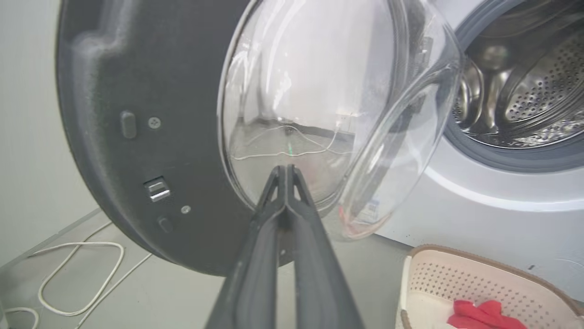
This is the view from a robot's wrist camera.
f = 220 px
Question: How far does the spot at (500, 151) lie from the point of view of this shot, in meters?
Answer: Approximately 0.439 meters

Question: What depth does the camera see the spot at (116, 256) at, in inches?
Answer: Approximately 27.5 inches

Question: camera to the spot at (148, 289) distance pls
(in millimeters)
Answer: Approximately 594 millimeters

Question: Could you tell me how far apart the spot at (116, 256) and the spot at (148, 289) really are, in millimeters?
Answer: Approximately 205 millimeters

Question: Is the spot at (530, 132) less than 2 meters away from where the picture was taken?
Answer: Yes

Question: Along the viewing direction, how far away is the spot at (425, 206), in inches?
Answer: Approximately 21.5 inches

